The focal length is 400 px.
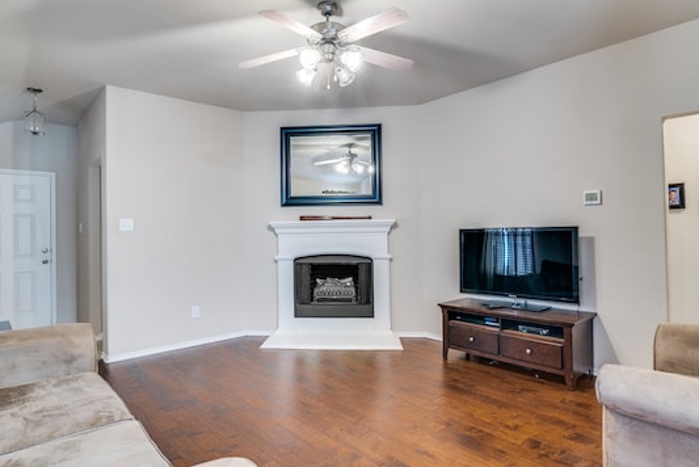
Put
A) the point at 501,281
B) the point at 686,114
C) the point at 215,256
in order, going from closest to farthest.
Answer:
the point at 686,114
the point at 501,281
the point at 215,256

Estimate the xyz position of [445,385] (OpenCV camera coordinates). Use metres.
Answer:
(0.72, 1.14, 3.07)

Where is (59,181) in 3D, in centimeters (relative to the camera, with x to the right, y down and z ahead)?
(-359, -64, 477)

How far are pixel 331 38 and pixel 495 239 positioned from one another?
7.35 feet

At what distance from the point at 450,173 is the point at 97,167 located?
378cm

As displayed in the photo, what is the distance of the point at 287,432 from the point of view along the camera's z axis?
234 centimetres

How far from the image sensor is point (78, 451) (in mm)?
1293

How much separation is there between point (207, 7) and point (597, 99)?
116 inches

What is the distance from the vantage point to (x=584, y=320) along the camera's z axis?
10.1 feet

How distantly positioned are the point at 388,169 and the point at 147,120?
2.53 m

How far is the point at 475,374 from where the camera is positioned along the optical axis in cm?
329

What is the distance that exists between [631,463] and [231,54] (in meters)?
3.33

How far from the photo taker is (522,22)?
8.88 ft

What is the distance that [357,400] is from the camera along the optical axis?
2.77 meters

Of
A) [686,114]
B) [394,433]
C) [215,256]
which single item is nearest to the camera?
[394,433]

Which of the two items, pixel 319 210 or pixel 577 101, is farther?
pixel 319 210

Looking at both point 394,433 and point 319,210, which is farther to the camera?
point 319,210

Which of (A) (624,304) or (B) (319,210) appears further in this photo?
(B) (319,210)

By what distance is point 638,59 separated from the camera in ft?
9.93

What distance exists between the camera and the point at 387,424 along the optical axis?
2439 millimetres

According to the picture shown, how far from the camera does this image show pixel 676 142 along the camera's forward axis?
386 cm

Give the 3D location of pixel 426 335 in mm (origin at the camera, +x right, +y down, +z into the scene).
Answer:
(822, 1091, 4356)

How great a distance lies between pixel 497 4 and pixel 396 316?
3.05 m
